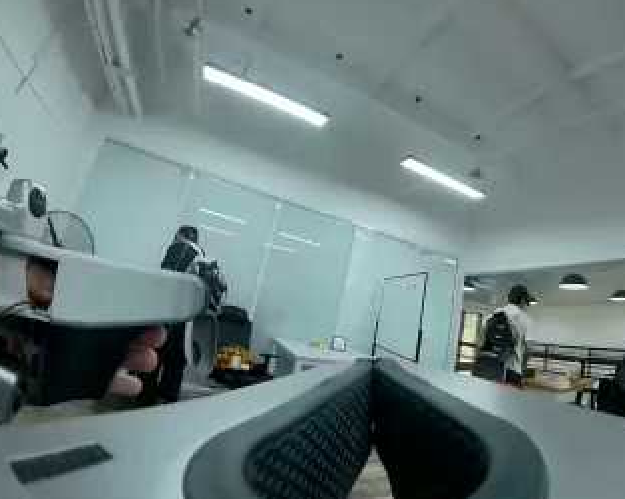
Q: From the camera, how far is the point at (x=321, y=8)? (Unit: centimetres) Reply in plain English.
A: In camera coordinates, the point at (x=321, y=8) has a depth of 250.4 cm.
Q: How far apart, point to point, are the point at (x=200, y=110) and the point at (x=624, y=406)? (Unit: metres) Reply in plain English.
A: As the crow flies, the point at (x=200, y=110) to the point at (x=624, y=406) is 5.767 m.
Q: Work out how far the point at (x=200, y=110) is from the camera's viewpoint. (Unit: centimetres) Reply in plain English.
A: The camera sees the point at (x=200, y=110) at a depth of 377.3 cm.
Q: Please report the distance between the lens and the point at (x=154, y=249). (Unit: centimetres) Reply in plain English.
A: The camera is separated from the point at (x=154, y=249) by 352.4 cm.
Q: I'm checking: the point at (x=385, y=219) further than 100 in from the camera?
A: yes
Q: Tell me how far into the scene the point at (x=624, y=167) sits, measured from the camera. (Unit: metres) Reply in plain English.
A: From the viewpoint of this photo, the point at (x=624, y=167) is 2.527 m away.
